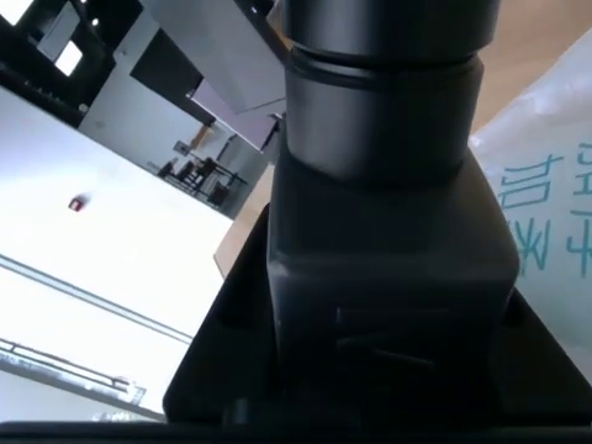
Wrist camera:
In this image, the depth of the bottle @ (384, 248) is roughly 5.8 cm.
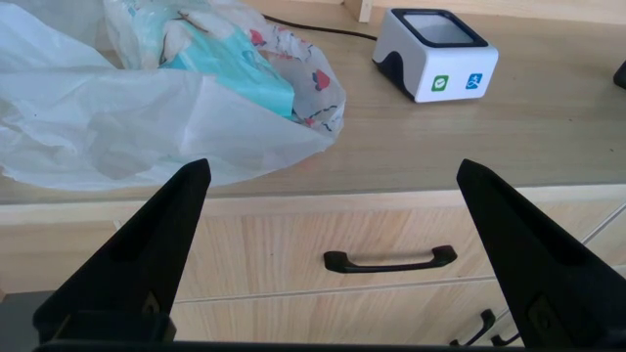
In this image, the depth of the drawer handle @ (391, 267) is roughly 30.3 cm.
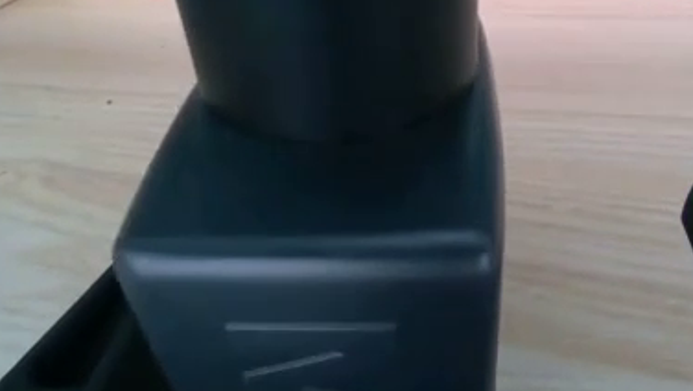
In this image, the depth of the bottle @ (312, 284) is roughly 5.9 cm.
